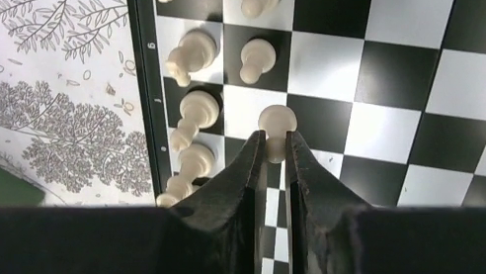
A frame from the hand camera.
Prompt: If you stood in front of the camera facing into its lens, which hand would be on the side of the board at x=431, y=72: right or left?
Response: left

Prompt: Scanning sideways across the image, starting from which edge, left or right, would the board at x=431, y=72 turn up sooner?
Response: right

